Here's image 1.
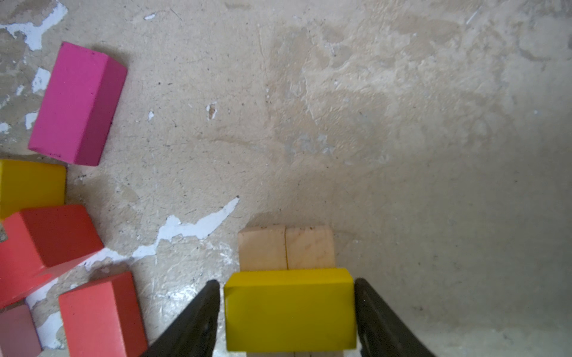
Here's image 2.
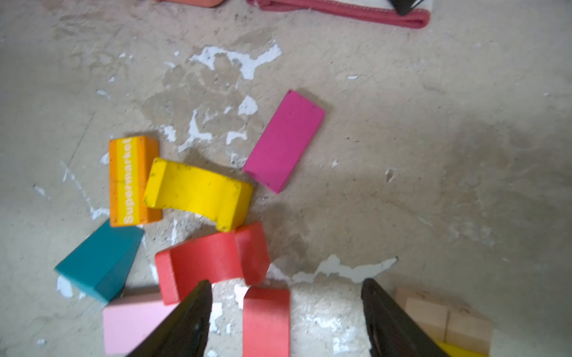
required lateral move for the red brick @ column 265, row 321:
Left
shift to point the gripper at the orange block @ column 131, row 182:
105 mm to the left, 21 mm up
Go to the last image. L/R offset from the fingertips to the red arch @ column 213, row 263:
45 mm to the left
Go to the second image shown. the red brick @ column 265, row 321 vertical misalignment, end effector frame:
46 mm down
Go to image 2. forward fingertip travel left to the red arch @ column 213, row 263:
32 mm
